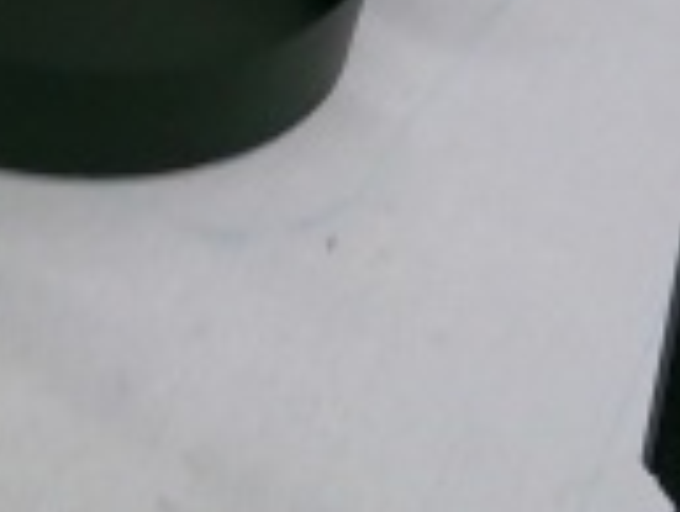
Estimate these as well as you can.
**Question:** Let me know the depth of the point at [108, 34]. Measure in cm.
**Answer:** The camera is 29.1 centimetres from the point at [108, 34].

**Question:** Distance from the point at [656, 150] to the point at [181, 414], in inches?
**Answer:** Around 6.2 inches, point to point.

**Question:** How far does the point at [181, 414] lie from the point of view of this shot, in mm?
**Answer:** Roughly 211 millimetres.

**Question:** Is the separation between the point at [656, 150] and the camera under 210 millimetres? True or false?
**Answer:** false

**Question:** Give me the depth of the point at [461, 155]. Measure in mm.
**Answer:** About 291 millimetres from the camera.

